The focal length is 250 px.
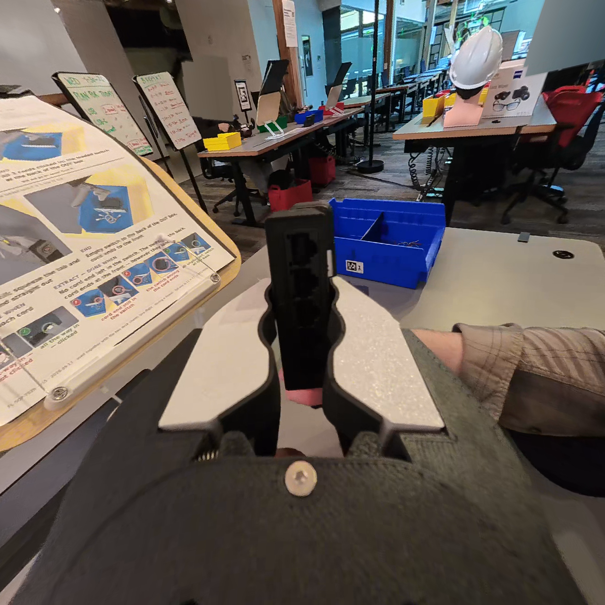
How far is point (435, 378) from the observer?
74 mm

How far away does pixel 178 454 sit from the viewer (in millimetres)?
56

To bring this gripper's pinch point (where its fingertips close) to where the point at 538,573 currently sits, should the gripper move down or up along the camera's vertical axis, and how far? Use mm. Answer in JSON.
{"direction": "down", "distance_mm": 54}

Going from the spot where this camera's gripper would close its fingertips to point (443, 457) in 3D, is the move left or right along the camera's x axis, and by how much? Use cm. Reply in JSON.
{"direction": "right", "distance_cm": 3.1}

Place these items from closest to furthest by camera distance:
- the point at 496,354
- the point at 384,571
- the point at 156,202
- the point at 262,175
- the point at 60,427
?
the point at 384,571 < the point at 496,354 < the point at 156,202 < the point at 60,427 < the point at 262,175

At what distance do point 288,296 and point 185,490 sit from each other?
0.073 meters

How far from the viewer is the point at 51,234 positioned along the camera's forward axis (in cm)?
28.0

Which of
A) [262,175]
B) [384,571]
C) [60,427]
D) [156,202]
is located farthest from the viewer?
[262,175]

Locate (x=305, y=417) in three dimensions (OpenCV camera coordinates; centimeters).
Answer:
(0.4, 16.3, 36.0)

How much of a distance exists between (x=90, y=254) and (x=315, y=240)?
0.318m

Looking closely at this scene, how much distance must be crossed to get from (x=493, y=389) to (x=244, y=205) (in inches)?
105.87

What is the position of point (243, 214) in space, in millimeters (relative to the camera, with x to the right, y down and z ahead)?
(-703, -1048, 3020)

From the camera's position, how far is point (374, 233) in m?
0.629

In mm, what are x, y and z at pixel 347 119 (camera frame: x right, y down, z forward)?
(586, -2400, 3336)

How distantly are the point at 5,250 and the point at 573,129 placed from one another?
2.676 metres

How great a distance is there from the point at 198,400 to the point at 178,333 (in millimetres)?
518

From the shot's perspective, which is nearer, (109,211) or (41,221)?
(41,221)

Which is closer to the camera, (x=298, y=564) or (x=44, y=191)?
(x=298, y=564)

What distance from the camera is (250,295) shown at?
111mm

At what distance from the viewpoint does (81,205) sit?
30.5cm

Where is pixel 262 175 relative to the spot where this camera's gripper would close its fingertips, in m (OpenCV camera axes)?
(-0.441, -1.381, 2.643)

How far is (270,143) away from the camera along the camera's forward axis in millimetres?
2236

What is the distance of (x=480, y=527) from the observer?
0.043 meters

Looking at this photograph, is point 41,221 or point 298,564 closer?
point 298,564

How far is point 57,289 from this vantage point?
0.267 metres

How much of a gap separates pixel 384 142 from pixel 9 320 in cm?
573.8

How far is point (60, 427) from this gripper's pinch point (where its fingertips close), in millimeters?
511
